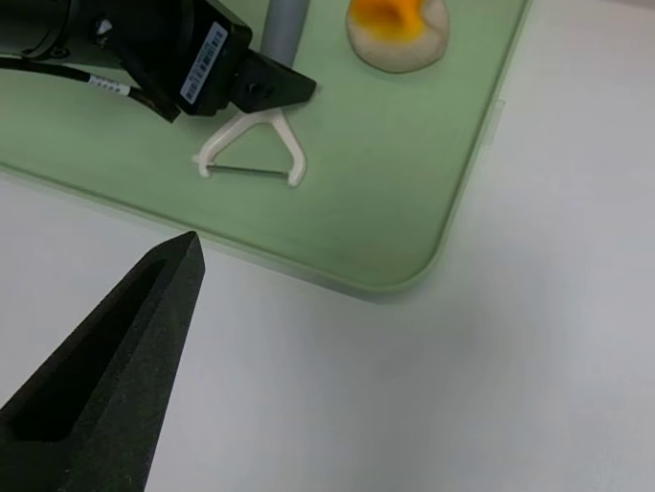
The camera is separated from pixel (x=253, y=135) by 15.5 inches.
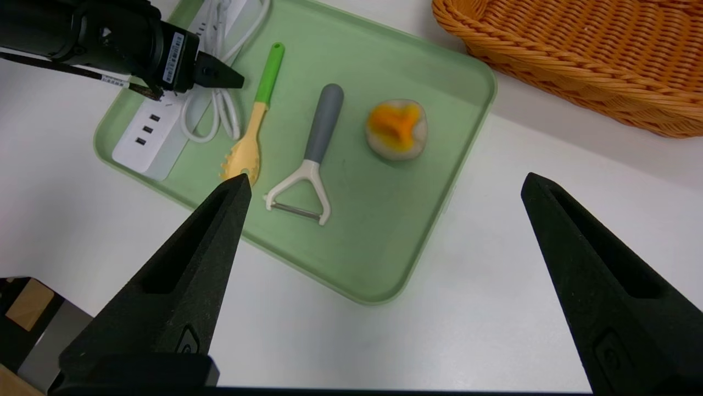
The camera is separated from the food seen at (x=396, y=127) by 12.6 inches.
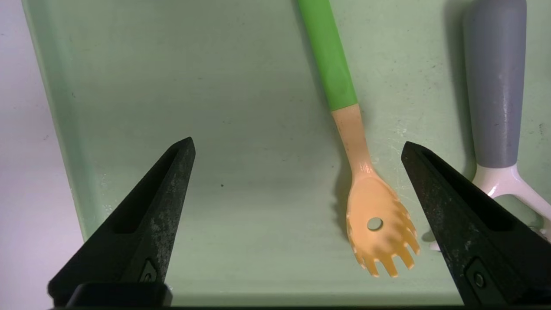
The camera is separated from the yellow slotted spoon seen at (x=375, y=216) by 6.4 inches.
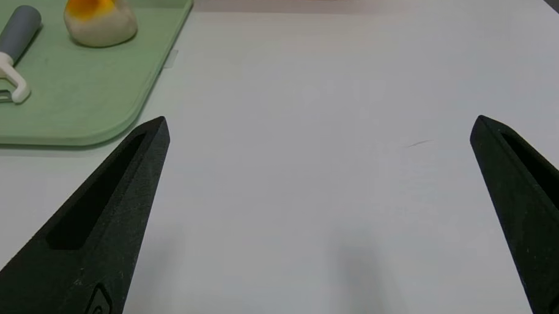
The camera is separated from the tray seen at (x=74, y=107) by 11.7 inches.
